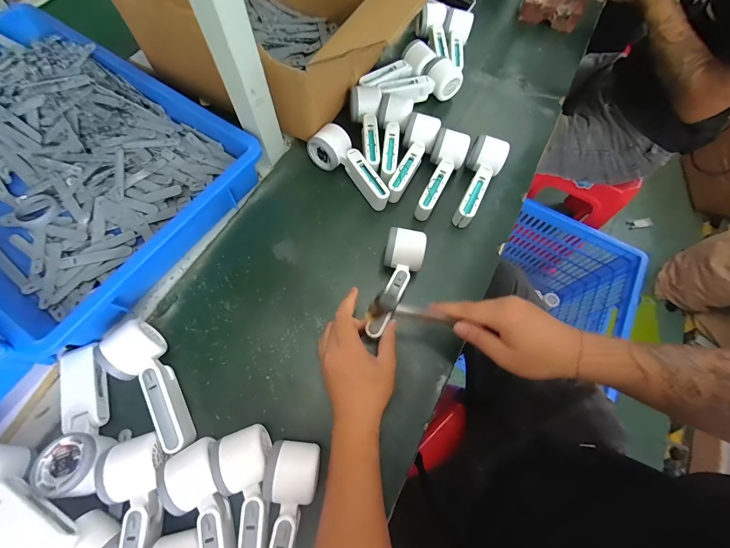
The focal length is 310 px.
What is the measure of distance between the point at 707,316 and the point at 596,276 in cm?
60.3

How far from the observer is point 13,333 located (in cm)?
35.1

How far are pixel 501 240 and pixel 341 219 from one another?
264 millimetres

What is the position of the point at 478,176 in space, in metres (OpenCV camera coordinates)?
(0.183, -0.158, 0.502)

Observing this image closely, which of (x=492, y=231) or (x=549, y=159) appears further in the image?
(x=549, y=159)

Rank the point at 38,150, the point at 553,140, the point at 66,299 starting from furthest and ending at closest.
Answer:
the point at 553,140 → the point at 38,150 → the point at 66,299

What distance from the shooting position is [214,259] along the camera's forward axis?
0.473 m

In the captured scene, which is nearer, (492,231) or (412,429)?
(412,429)

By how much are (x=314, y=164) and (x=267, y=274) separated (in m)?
0.214

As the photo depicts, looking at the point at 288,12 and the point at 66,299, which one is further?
the point at 288,12

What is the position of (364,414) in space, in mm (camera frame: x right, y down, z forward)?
(-1, 161, 355)

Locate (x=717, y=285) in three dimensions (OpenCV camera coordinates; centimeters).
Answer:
(128.4, 4.2, 112.6)

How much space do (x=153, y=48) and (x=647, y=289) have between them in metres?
1.877

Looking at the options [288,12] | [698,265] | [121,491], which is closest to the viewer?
[121,491]

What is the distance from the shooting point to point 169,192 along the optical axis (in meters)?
0.483

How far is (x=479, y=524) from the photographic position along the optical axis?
39.8cm

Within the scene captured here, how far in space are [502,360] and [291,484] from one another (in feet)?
0.870

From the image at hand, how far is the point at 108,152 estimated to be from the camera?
50.3 cm

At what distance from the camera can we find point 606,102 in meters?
0.826

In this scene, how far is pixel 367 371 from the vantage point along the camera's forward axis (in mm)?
372

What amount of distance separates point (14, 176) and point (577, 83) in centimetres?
131.0

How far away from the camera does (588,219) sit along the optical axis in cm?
106.7

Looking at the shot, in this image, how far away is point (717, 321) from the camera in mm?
1197
